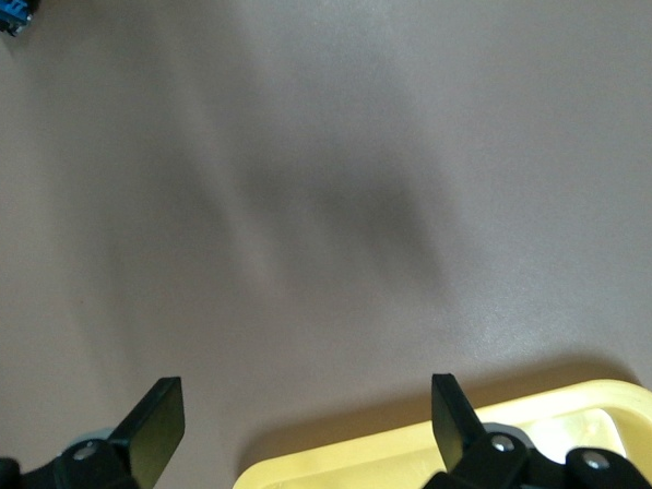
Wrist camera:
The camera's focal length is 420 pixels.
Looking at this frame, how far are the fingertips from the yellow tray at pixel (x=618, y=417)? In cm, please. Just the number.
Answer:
18.8
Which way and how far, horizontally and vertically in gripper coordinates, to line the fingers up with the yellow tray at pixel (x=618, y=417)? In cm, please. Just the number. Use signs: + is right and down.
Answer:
(16.9, 5.4)
